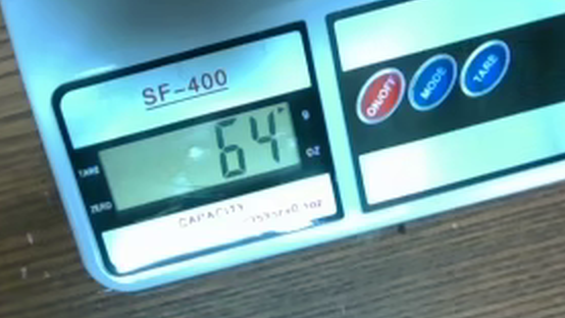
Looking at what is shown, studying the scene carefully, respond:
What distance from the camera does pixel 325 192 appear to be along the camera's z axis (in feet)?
0.616

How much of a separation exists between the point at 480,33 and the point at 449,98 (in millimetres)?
18

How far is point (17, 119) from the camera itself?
0.186 metres

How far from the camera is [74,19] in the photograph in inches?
6.43

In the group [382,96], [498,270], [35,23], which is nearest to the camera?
[35,23]

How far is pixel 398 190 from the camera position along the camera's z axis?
0.192m

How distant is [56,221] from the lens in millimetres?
192

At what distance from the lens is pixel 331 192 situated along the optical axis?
0.617ft

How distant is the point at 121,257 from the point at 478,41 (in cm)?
11.3

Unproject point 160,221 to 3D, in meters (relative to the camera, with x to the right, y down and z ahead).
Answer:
(-0.034, 0.017, 0.181)

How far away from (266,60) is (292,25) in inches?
0.43

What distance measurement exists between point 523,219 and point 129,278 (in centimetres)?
12.2

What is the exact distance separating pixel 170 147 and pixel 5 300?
0.074 meters

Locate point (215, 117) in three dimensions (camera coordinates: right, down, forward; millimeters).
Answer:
(-18, -11, 176)

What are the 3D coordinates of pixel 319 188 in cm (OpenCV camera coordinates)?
(1.0, 0.8, 18.7)

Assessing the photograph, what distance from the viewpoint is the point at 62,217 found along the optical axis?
192 mm

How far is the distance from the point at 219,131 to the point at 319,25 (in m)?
0.038

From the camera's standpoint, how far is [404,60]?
7.14 inches

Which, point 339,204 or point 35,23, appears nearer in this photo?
point 35,23

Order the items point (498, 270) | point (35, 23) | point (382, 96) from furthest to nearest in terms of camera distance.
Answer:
point (498, 270)
point (382, 96)
point (35, 23)

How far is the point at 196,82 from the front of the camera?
0.172 meters

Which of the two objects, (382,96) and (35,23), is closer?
(35,23)

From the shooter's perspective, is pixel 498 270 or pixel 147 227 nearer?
pixel 147 227
